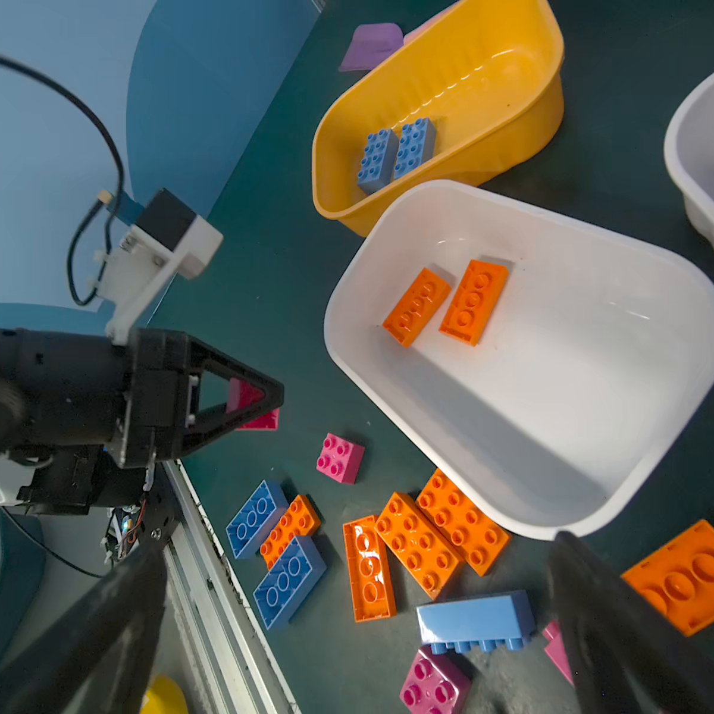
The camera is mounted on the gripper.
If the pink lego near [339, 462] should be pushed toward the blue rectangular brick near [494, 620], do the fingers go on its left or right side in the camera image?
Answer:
Left
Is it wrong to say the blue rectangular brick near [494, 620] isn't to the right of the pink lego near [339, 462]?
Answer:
Yes
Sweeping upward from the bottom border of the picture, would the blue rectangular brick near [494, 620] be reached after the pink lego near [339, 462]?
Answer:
No
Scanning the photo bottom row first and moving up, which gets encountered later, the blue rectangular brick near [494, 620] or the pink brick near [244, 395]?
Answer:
The pink brick
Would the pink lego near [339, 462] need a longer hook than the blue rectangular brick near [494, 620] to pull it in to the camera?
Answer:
Yes
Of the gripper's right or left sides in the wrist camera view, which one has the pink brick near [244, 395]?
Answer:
Left
